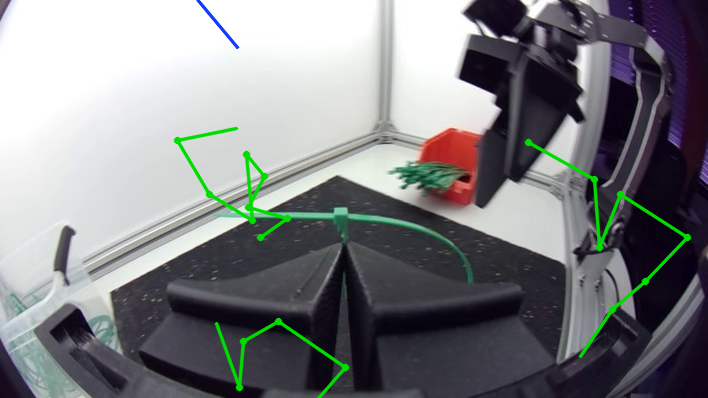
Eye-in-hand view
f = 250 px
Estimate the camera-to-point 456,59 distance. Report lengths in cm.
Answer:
68.3 centimeters
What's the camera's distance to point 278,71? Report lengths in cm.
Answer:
57.2 centimeters
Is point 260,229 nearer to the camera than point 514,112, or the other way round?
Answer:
point 514,112
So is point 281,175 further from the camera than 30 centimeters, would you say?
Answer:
yes
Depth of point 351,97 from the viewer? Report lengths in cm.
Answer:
80.4 centimeters
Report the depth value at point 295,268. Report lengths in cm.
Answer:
6.5 centimeters
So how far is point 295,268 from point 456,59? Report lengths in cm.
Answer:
83.4 centimeters
